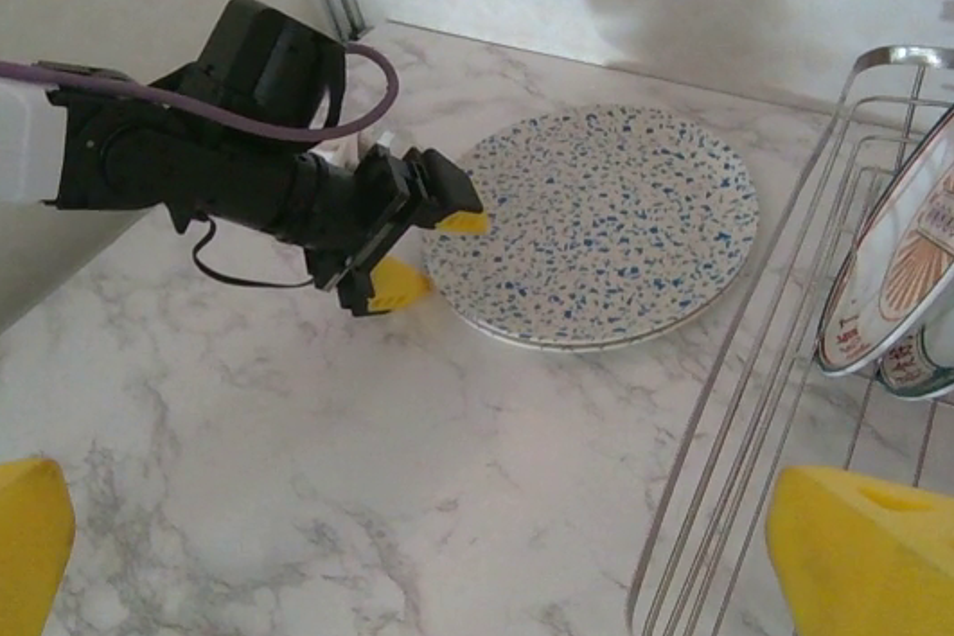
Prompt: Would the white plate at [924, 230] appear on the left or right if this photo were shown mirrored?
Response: Left

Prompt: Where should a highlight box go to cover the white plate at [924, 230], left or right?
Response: Right

